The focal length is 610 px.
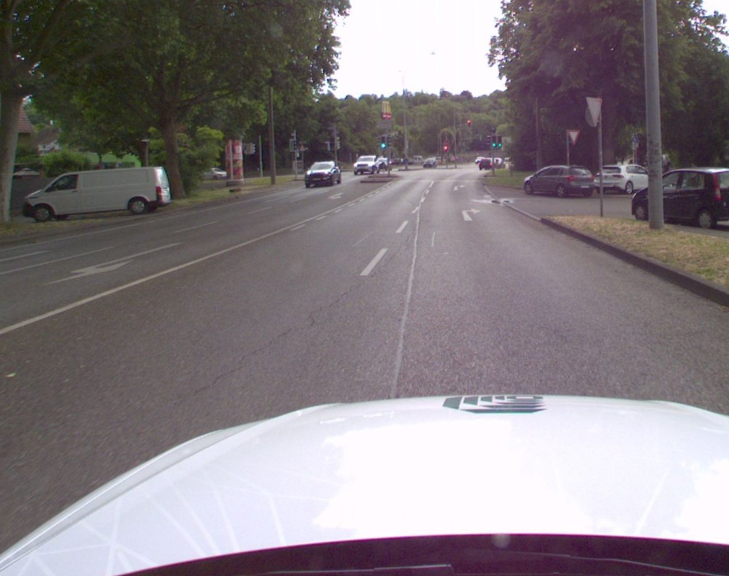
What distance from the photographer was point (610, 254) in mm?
10442

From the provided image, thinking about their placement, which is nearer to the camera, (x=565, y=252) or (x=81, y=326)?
(x=81, y=326)

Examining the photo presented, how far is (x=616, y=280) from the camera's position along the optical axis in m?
8.09

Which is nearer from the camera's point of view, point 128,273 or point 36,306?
point 36,306

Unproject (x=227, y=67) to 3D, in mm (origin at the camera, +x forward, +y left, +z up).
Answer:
(35518, 7724, 12558)

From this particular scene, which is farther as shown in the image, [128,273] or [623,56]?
[623,56]

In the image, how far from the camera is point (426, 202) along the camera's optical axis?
83.8 ft

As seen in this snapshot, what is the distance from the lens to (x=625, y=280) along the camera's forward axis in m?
8.01

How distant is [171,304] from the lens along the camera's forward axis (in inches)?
309

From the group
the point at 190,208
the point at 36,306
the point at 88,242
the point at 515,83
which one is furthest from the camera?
the point at 515,83

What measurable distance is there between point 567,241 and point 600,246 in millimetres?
1346

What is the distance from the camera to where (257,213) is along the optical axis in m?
23.1

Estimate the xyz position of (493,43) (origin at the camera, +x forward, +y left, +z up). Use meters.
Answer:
(51.20, -11.45, 21.57)

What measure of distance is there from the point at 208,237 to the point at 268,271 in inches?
231

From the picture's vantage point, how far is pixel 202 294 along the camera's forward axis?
8357mm

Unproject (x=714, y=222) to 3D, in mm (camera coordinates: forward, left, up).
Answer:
(12999, -8120, 1393)

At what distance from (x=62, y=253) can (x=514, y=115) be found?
45458 mm

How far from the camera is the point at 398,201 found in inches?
1037

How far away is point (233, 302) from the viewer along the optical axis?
780cm

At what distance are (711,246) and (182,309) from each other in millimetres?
7822

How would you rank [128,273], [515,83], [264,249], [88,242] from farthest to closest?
[515,83] > [88,242] > [264,249] > [128,273]

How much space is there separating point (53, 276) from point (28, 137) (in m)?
65.8

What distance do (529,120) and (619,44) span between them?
17.1 metres
